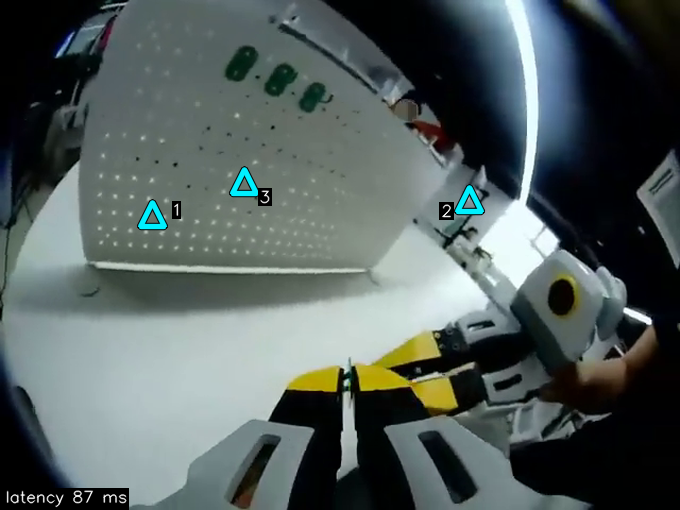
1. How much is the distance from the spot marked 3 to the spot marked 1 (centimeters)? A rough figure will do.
About 14 centimeters.
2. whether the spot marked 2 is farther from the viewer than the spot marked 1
Yep.
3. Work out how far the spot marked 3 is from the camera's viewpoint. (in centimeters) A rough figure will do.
About 27 centimeters.
